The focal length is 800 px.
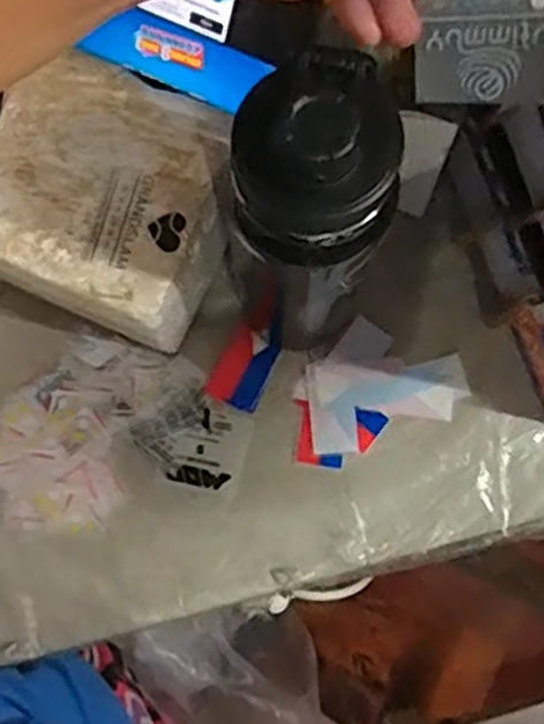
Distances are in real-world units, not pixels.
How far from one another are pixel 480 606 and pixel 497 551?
8.3 cm

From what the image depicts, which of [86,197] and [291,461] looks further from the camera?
[291,461]

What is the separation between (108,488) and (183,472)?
5.2cm

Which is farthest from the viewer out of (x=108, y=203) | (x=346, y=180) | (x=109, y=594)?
(x=109, y=594)

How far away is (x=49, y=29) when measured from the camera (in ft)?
0.844

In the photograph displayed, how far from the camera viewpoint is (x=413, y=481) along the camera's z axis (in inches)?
21.28

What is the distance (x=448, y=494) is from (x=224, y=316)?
191 millimetres

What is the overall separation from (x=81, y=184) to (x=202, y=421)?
0.600 feet

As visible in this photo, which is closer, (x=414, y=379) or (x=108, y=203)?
(x=108, y=203)

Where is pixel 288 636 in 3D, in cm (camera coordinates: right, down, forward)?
(1.4, 23.9, 70.9)

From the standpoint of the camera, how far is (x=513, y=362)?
0.573 meters

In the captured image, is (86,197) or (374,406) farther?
(374,406)

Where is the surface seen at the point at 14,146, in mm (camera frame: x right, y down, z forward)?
(-149, -125, 456)

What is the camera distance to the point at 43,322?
1.824 feet

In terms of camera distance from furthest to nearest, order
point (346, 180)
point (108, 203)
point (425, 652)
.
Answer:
point (425, 652), point (108, 203), point (346, 180)

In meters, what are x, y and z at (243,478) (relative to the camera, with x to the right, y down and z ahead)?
(-0.020, 0.078, 0.539)

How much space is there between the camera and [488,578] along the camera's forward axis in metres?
1.203

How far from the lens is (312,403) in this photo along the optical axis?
21.52 inches

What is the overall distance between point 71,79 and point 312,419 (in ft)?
0.867

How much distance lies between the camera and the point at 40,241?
44.6 centimetres

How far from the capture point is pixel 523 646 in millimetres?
1194

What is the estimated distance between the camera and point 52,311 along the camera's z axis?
55.7 centimetres

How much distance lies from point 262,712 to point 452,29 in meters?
0.538
